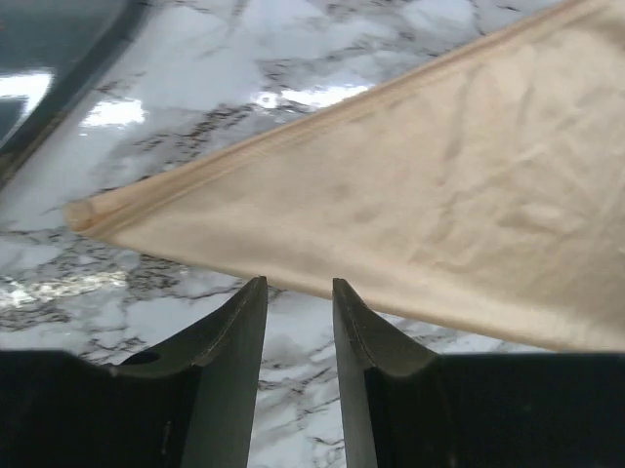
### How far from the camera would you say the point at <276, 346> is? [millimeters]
236 mm

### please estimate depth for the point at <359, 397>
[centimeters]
7.4 cm

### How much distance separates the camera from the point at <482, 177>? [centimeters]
24.5 cm

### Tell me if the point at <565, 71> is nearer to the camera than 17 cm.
nope

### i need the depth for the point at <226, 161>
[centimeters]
19.0 cm

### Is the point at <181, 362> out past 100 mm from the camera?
nope

